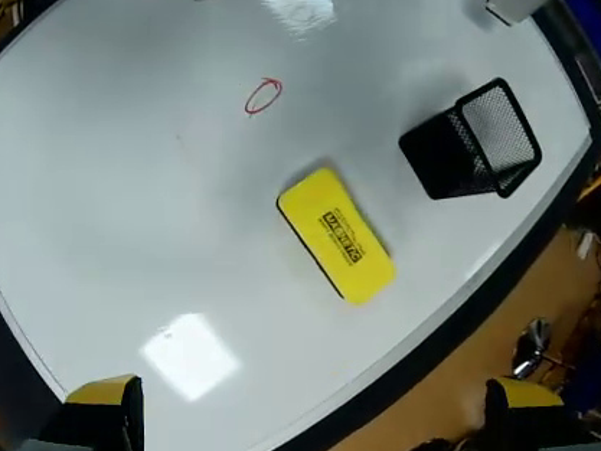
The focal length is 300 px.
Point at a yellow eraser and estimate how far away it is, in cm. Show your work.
Location: (317, 208)
Opposite edges: (300, 182), (376, 290)
Apparent span = √((376 - 300)² + (290 - 182)²) = 132 px
Physical span ≈ 10.7 cm
Distance = focal length · physical span / apparent span = 300 · 10.7 / 132 = 24.3 cm
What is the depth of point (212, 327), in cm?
24.8
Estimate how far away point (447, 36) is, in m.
0.277
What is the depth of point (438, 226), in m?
0.287
